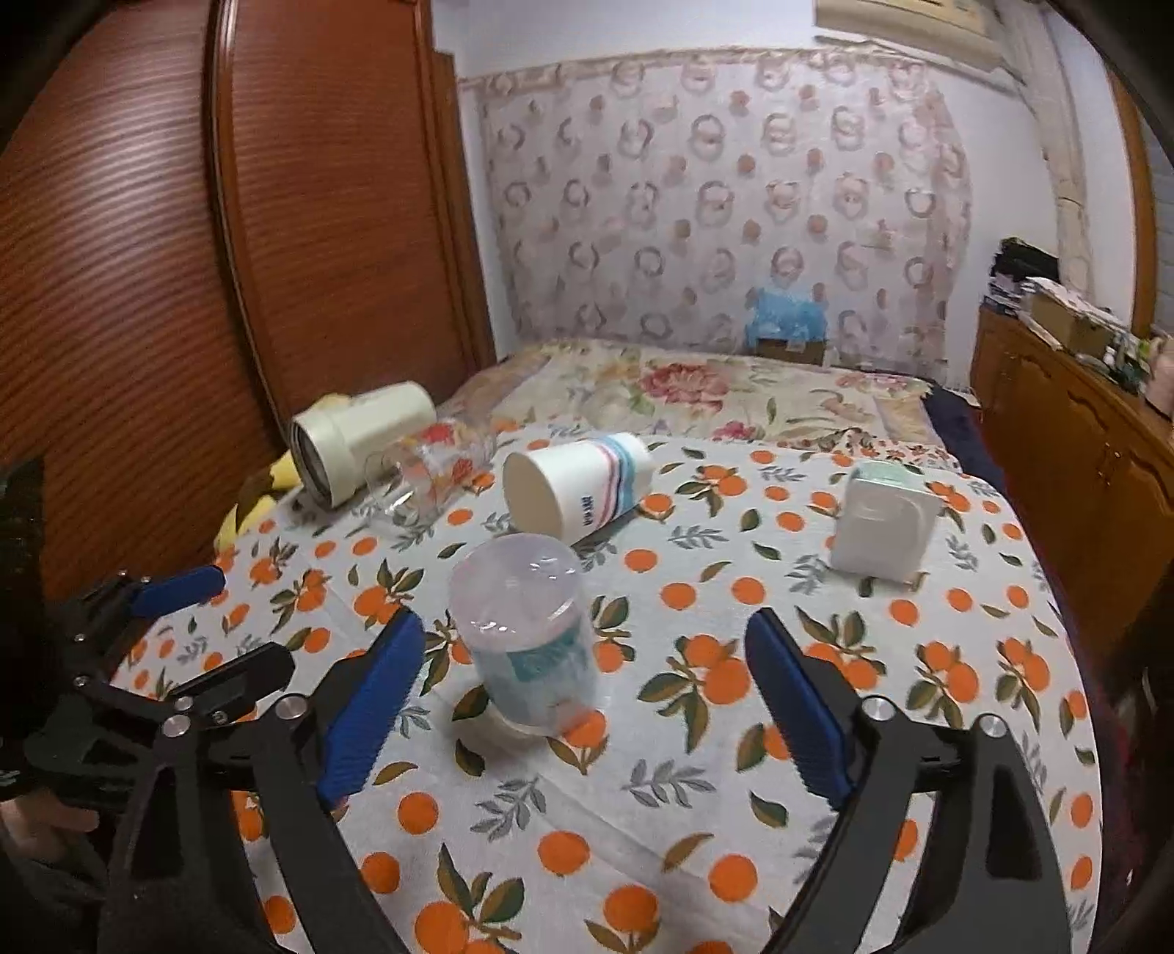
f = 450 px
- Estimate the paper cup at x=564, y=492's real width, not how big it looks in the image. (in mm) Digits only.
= 58
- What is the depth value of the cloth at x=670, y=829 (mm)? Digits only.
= 147
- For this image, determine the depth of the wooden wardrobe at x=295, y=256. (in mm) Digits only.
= 732
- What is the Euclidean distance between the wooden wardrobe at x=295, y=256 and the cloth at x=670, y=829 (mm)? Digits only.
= 1102
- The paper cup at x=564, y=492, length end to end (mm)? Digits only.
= 99
